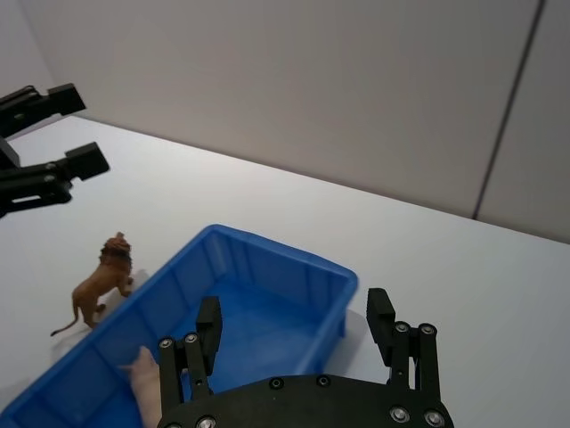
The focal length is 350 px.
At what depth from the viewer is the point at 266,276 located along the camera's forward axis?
384mm

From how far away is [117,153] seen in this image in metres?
0.707

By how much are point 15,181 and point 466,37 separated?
416mm

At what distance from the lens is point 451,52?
1.240ft

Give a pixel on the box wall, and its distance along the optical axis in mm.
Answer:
(268, 245), 357 mm

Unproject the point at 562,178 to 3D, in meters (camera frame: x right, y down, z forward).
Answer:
(0.312, -0.040, 0.388)

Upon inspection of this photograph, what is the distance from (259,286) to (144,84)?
0.505 metres

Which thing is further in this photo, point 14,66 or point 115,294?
point 14,66

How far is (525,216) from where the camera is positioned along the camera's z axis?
43.4 cm

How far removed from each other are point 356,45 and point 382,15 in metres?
0.045

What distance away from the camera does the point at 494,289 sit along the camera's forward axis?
0.377m

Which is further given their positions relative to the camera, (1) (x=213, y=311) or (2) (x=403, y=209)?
(2) (x=403, y=209)

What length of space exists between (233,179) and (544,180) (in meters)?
0.429

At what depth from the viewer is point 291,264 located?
347 mm

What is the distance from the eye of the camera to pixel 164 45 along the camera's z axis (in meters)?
0.599

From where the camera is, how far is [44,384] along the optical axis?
26.2cm

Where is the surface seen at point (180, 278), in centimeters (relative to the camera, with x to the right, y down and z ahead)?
(-10.6, 6.6, 36.2)

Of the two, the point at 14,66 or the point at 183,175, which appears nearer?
the point at 183,175
